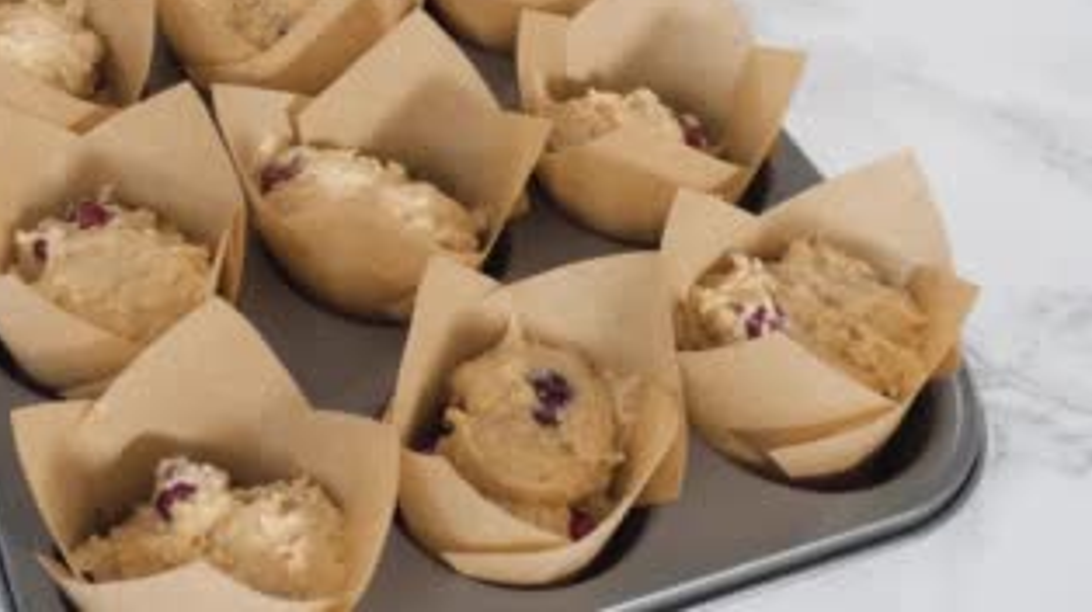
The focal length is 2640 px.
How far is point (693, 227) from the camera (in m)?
0.692
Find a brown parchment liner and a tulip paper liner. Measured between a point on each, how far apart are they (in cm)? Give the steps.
Brown parchment liner: pixel (777, 370), depth ≈ 65.0 cm
Tulip paper liner: pixel (558, 318), depth ≈ 68.4 cm
Gap across the image ≈ 5.0 cm
Depth gap = 68.4 − 65.0 = 3.4 cm
Straight-line distance = √(gap across the image² + depth gap²) = √(5.0² + 3.4²) = 6.0 cm
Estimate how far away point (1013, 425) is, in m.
0.721
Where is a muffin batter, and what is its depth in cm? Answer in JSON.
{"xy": [227, 533], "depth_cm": 64.4}
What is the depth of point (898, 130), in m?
0.803
